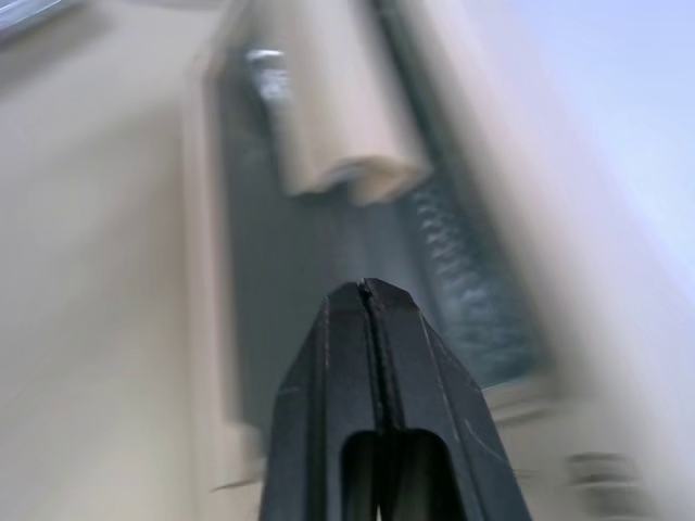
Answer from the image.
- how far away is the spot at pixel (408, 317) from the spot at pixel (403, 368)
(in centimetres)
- It's about 1.2 centimetres.
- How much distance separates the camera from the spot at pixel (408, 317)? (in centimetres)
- 7.4 centimetres or so.
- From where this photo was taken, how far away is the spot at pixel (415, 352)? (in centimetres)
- The depth is 6.7 centimetres.
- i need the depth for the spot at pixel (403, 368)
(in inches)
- It's about 2.5 inches away.
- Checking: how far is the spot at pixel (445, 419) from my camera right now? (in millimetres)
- 59 millimetres or so.
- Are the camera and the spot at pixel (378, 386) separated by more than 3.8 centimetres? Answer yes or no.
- yes
